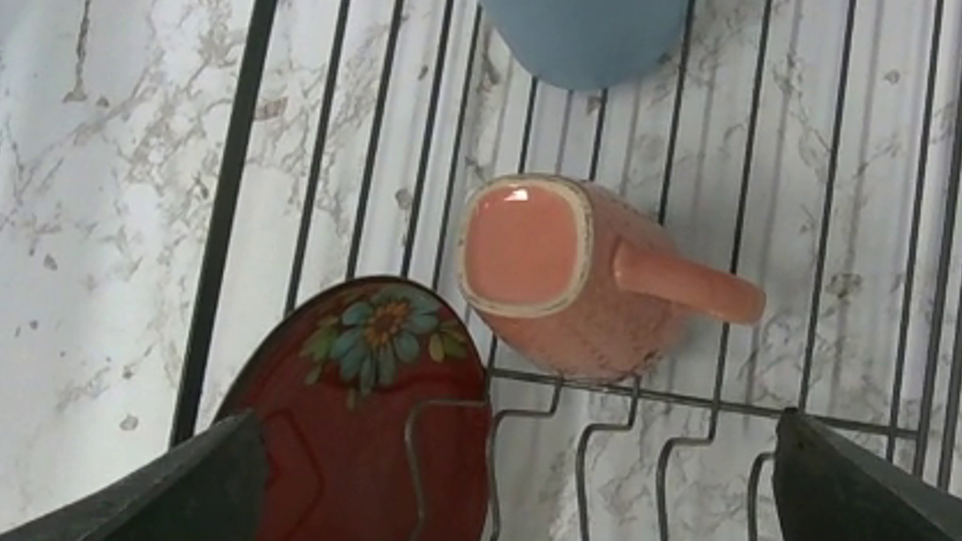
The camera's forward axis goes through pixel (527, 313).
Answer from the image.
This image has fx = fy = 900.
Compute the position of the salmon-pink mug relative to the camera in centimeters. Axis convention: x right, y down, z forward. (1.5, -0.9, 25.7)
